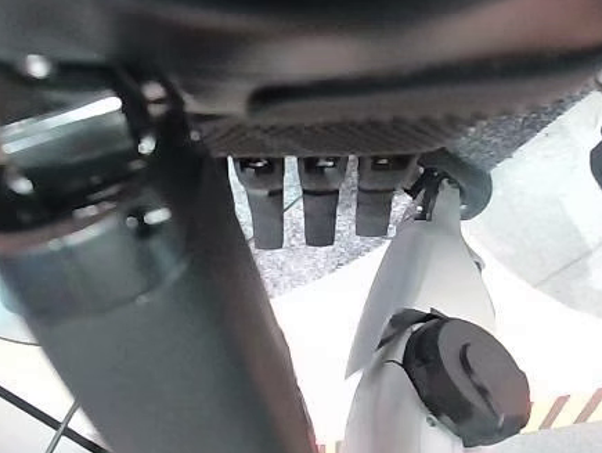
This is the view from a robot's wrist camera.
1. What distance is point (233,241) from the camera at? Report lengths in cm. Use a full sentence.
The z-distance from the camera to point (233,241) is 6.7 centimeters.
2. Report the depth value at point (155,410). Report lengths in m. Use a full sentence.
Seen from the camera, point (155,410) lies at a depth of 0.062 meters.
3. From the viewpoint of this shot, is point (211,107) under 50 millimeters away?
No
